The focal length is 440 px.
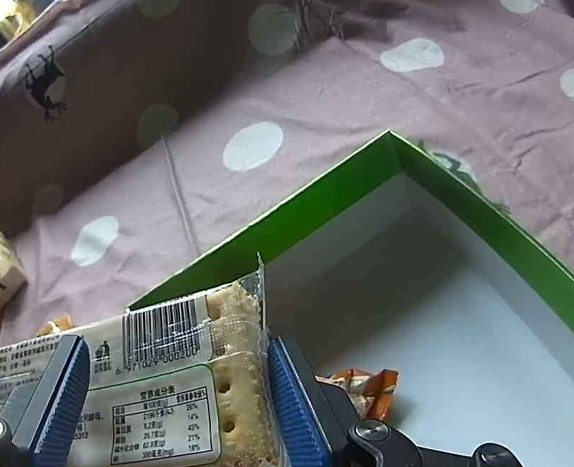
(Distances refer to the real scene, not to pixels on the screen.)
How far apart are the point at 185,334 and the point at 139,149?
1.587 ft

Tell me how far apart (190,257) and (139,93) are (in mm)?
297

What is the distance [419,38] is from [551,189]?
24.5 cm

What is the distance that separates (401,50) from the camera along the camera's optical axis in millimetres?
438

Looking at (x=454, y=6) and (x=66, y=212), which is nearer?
(x=454, y=6)

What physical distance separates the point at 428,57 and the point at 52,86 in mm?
484

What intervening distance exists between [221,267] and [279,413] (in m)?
0.172

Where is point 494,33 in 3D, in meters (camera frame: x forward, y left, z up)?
(0.413, -0.241, 0.210)

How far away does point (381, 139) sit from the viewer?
0.873 feet

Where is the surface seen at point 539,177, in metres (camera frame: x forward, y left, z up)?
(0.284, -0.188, 0.039)

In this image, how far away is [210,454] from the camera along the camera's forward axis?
0.098 meters

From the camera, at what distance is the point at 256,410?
0.340ft

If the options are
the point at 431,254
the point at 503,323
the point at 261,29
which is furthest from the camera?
the point at 261,29

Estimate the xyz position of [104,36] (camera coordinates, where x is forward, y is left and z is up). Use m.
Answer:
(0.518, 0.234, 0.271)

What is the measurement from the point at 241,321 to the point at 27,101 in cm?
57.6

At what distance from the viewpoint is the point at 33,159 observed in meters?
0.554

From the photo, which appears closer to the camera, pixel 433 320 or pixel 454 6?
pixel 433 320

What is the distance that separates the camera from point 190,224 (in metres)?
0.403

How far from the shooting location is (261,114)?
46.6 cm

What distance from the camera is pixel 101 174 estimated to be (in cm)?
55.0

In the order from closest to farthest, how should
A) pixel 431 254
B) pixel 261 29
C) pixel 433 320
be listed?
pixel 433 320 → pixel 431 254 → pixel 261 29

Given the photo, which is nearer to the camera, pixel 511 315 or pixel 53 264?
pixel 511 315

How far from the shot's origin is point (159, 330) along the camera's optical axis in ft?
0.387
